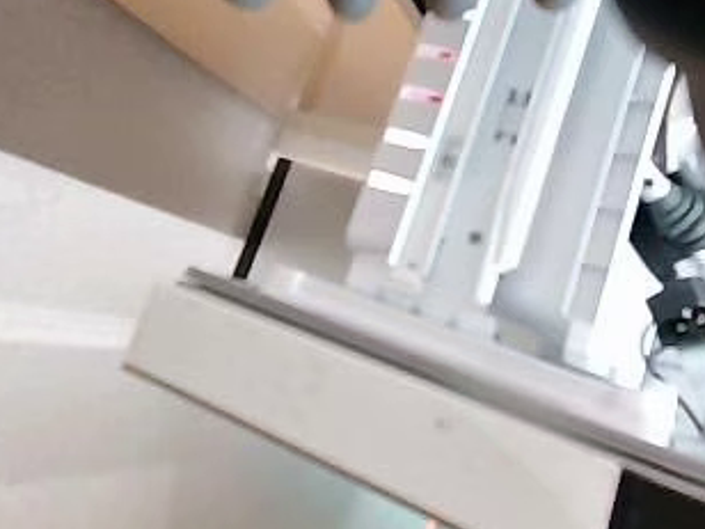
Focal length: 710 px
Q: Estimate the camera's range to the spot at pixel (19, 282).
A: 103.8 cm
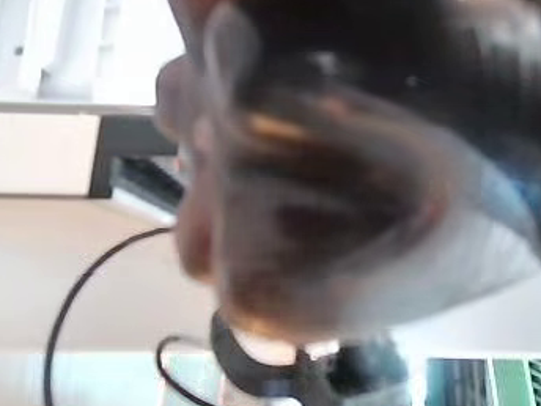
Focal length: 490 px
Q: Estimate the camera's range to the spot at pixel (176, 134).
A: 8.9 cm
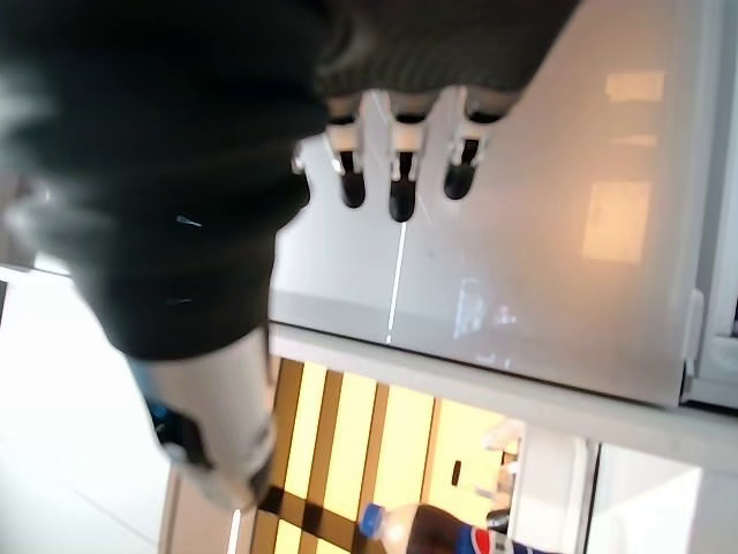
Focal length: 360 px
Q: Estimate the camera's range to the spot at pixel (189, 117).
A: 4.9 cm
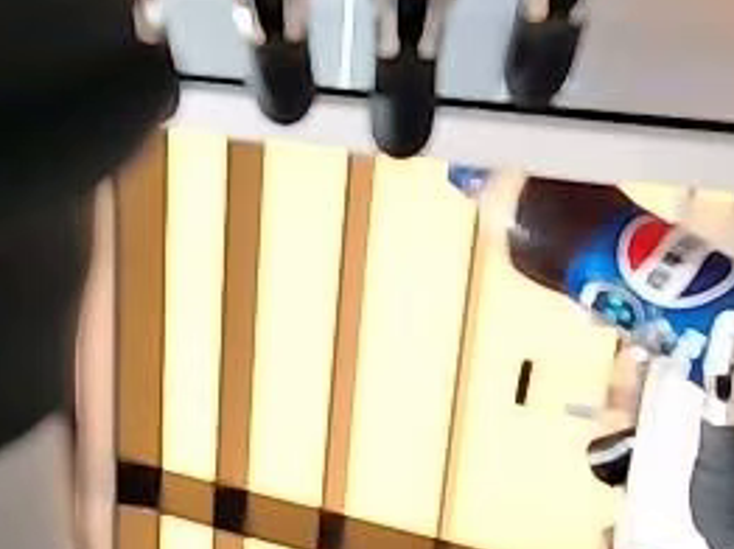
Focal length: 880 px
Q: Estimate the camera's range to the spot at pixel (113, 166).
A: 6.9 cm
